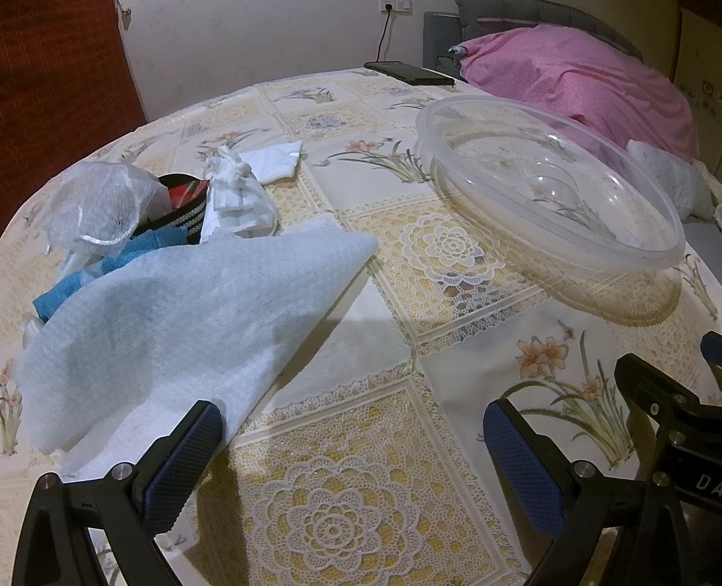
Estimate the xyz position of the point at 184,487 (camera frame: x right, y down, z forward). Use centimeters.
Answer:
(-5.2, 5.7, 7.1)

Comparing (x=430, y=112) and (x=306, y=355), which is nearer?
(x=306, y=355)

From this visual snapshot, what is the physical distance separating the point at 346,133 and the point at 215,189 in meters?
0.147

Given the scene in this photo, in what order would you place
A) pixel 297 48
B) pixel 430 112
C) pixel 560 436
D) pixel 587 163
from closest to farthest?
pixel 560 436 → pixel 430 112 → pixel 587 163 → pixel 297 48

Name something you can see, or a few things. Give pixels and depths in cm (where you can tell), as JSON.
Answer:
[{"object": "bright blue cloth", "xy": [64, 294]}, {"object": "black phone", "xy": [409, 72], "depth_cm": 40.6}, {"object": "knotted white cloth", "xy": [236, 196], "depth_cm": 15.9}, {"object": "dark striped band", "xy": [192, 214]}, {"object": "pale blue cloth", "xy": [187, 320], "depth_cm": 11.1}, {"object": "wall socket", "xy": [396, 5]}]

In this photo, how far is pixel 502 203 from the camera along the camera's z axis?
0.143m

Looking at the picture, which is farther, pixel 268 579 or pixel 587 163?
pixel 587 163

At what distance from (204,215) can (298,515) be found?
16.6 centimetres

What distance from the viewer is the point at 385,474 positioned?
0.098 m

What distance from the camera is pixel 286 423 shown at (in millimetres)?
111

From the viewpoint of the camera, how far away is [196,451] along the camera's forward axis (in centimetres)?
8.2

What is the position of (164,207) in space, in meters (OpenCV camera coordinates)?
(-0.116, -0.053, 0.158)

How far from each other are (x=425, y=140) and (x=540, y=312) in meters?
0.122

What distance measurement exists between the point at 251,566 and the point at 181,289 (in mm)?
108

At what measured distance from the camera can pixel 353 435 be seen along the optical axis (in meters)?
0.108

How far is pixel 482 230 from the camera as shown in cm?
17.8

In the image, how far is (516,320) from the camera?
138 millimetres

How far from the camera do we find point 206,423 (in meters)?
0.092
